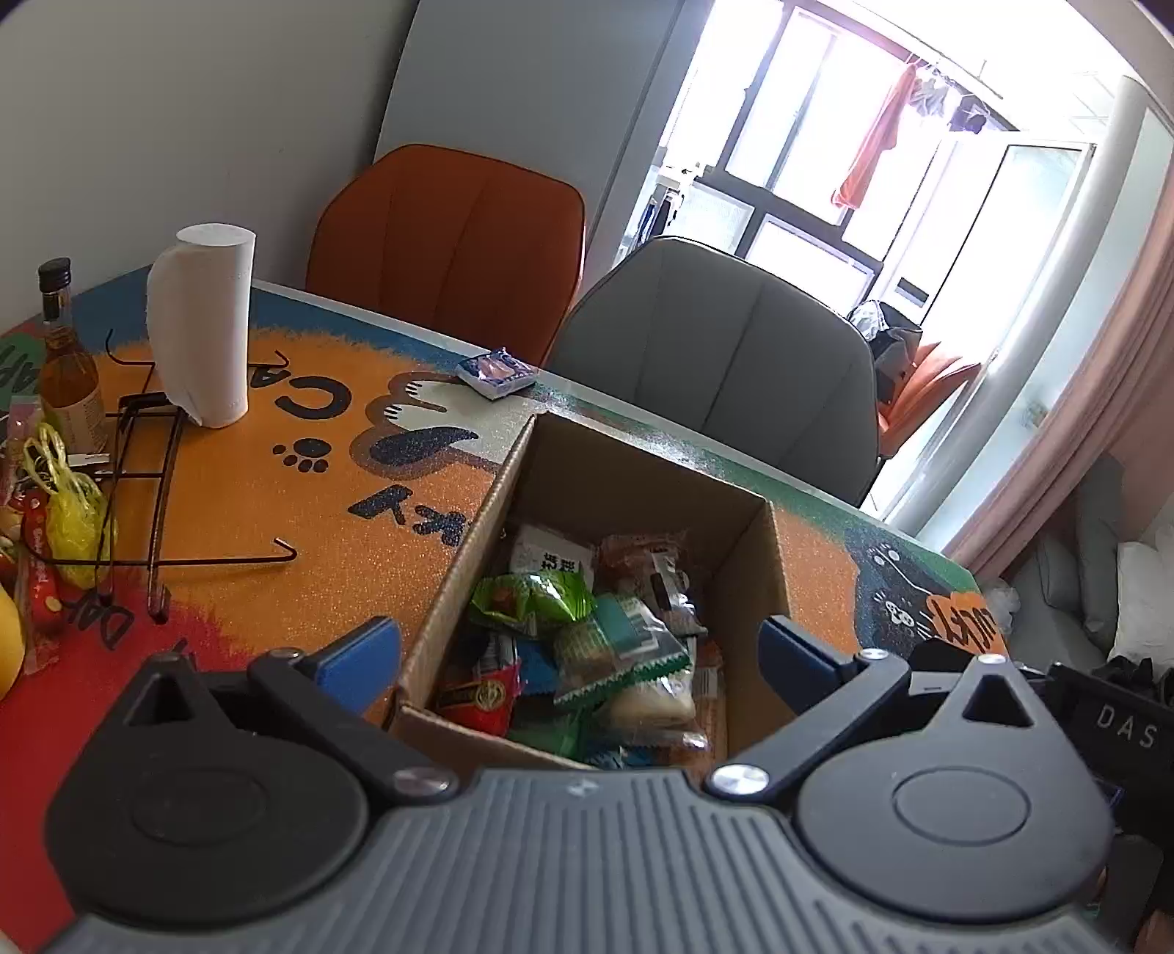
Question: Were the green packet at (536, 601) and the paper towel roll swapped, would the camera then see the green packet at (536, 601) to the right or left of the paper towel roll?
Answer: left

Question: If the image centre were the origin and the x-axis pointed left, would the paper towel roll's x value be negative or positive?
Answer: positive

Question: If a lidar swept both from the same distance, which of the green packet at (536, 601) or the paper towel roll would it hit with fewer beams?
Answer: the green packet

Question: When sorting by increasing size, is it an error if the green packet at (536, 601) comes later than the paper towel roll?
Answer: yes

